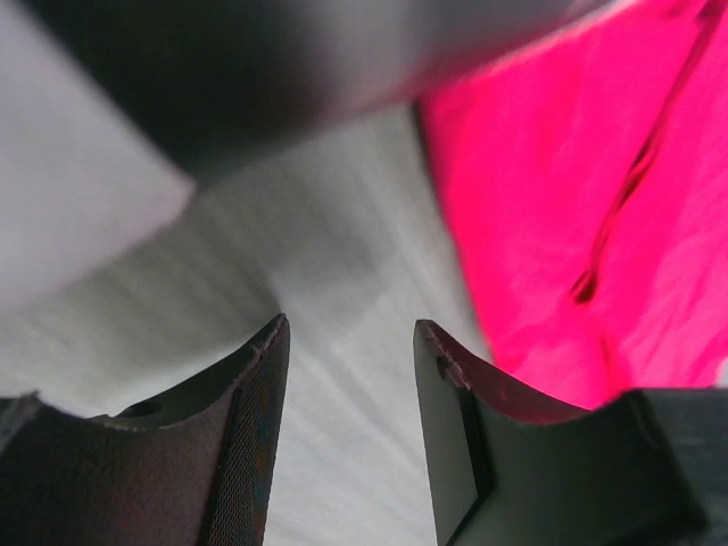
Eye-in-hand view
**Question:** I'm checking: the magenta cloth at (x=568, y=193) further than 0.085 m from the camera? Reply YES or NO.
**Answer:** YES.

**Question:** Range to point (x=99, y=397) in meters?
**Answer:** 0.128 m.

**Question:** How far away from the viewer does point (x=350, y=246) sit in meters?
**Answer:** 0.155 m.

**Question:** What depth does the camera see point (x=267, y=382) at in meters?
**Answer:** 0.114 m.

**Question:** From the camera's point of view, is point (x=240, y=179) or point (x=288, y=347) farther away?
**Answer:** Point (x=288, y=347).

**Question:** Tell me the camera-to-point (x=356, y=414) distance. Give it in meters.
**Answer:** 0.194 m.

